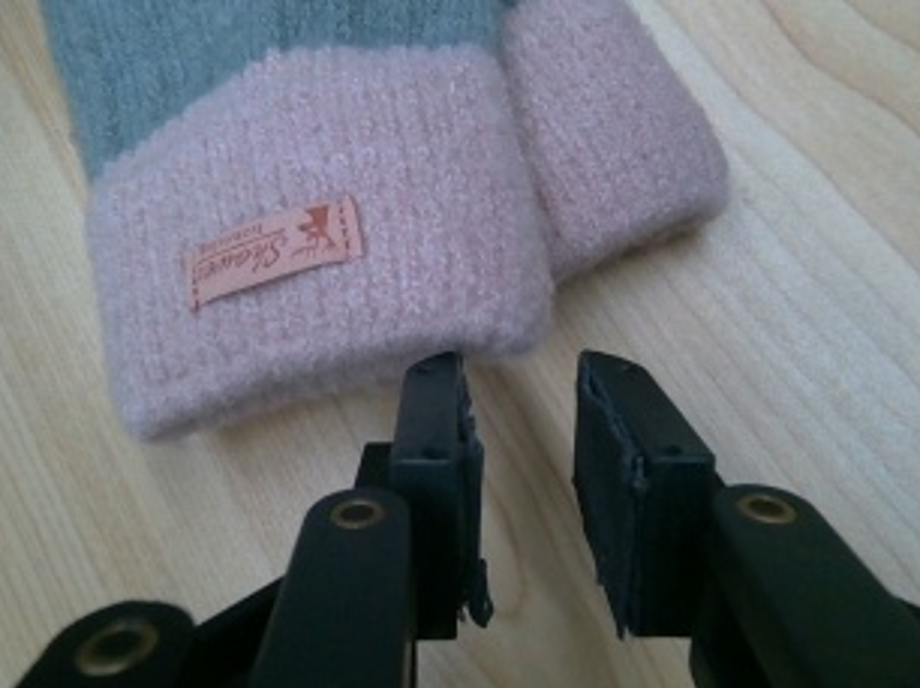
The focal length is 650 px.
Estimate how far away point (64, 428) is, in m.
0.135
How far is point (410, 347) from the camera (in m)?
0.104
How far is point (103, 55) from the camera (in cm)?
14.2
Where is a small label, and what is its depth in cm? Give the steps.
Location: (275, 253)
Edge pixels: (188, 276), (357, 222)
Size in the image = sqrt((357 - 188)^2 + (276 - 222)^2) = 177 px
Physical size: about 3.3 cm
Distance from the camera = focal length * physical size / size in the image = 650 * 3.3 / 177 = 12.1 cm
